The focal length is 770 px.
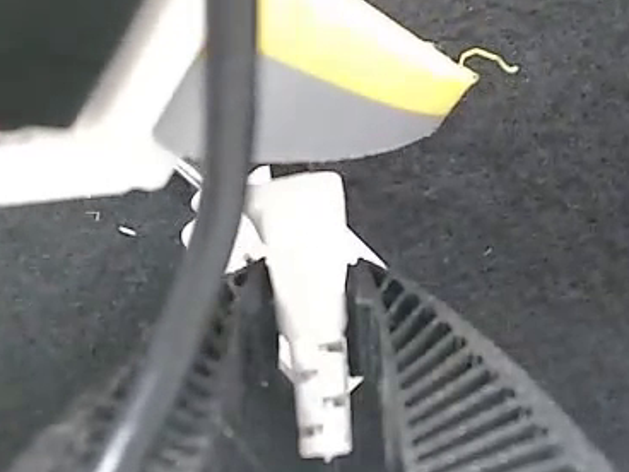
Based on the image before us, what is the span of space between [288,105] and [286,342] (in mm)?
43

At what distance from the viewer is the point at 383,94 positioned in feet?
0.365

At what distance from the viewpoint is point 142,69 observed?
88 mm

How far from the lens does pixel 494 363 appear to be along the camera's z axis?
0.330 feet

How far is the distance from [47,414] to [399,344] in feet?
0.340

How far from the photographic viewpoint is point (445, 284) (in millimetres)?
185

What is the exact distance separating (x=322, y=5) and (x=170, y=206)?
107 mm

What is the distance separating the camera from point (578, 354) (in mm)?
178

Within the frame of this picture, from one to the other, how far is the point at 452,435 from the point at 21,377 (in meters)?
0.124

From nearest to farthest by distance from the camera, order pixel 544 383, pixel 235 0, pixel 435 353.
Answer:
pixel 235 0
pixel 435 353
pixel 544 383

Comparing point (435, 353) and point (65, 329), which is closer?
point (435, 353)

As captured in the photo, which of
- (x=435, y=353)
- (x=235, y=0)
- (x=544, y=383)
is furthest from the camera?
(x=544, y=383)

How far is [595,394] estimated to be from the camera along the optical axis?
0.575 feet

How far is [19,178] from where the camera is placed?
0.302ft

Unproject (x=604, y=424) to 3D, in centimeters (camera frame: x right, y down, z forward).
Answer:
(6.4, 4.2, 17.3)

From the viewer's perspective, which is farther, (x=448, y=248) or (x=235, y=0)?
(x=448, y=248)

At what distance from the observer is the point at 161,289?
189 millimetres

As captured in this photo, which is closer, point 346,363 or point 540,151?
point 346,363

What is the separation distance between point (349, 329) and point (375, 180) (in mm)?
76

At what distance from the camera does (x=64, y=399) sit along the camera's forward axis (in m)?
0.182

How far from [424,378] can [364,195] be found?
0.097 metres

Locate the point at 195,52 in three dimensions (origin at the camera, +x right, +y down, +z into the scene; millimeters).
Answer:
(-13, -21, 88)

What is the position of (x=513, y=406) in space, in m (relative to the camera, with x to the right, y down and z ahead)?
(0.024, 0.020, 0.094)
